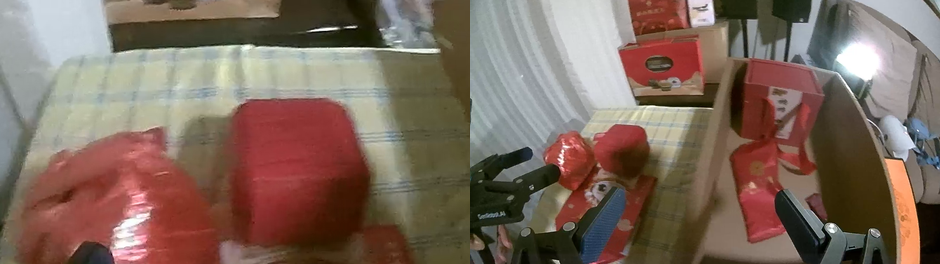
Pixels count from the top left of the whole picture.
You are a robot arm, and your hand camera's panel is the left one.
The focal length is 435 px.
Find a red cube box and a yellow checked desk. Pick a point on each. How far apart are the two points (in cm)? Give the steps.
Red cube box: pixel (299, 170), depth ≈ 22.9 cm
Yellow checked desk: pixel (130, 93), depth ≈ 34.0 cm
Offset across the image ≈ 14.7 cm
Depth offset = 34.0 - 22.9 = 11.1 cm
Distance = √(offset across the image² + depth offset²) = √(14.7² + 11.1²) = 18.4 cm
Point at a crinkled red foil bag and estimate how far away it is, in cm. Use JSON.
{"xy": [130, 226], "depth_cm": 16.7}
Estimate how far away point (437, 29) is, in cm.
41.4
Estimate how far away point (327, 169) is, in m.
0.231
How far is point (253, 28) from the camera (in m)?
0.703
